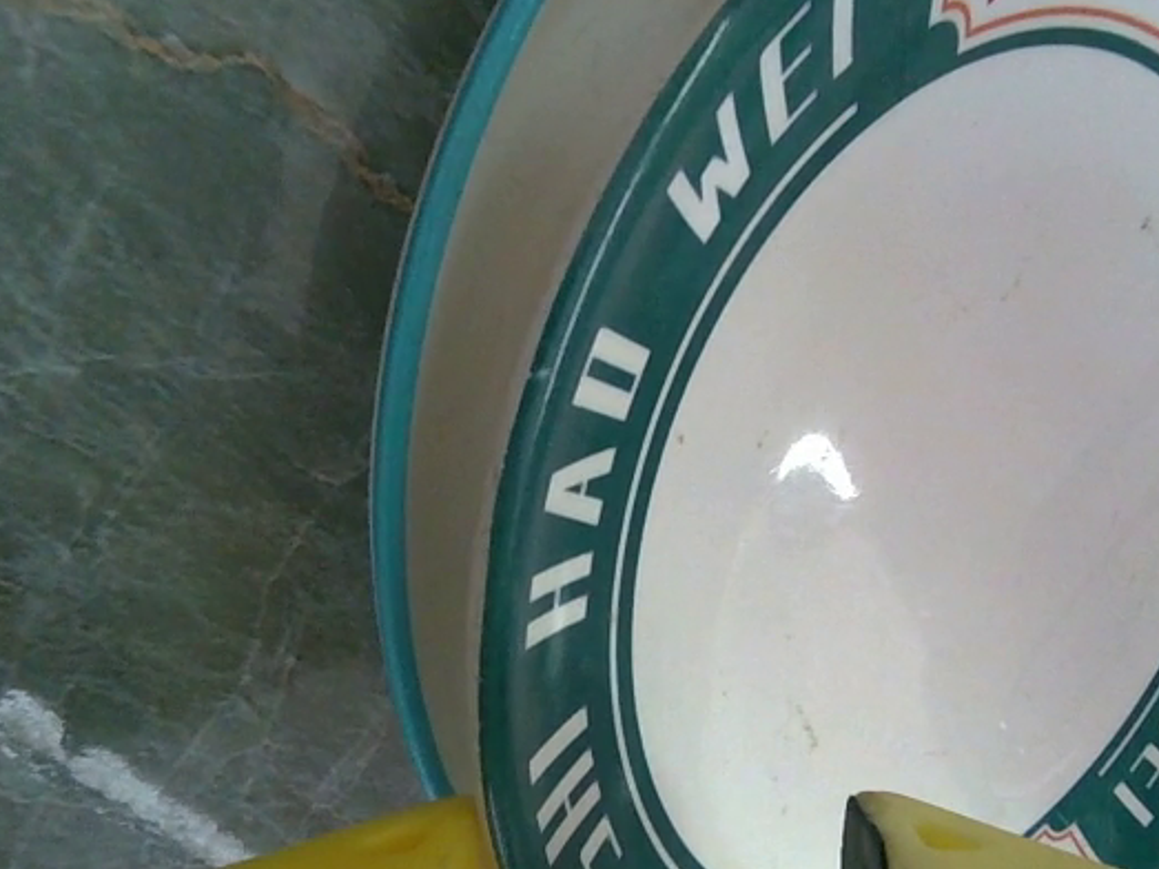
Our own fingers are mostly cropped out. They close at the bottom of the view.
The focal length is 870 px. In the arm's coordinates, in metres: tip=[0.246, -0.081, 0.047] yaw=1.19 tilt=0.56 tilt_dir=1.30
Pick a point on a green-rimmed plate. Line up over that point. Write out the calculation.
Green-rimmed plate: at (936, 475)
Where the gripper would land: (616, 781)
Error right in the picture ~ 0.062 m
Error up in the picture ~ 0.023 m
Picture right, in the arm's axes = (cos(yaw), sin(yaw)) = (cos(1.19), sin(1.19)) = (0.372, 0.928)
Picture up, in the arm's axes = (-sin(yaw), cos(yaw)) = (-0.928, 0.372)
Move = error right * picture right + error up * picture up = 0.062 * (0.372, 0.928) + 0.023 * (-0.928, 0.372) = (0.002, 0.066) m
New position = tip + move = (0.246, -0.081) + (0.002, 0.066) = (0.248, -0.015) m
Distance to move = sqrt(0.002**2 + 0.066**2) = 0.066 m
Lined up before moving (within 0.02 m)? 0.066 >= 0.02, so no
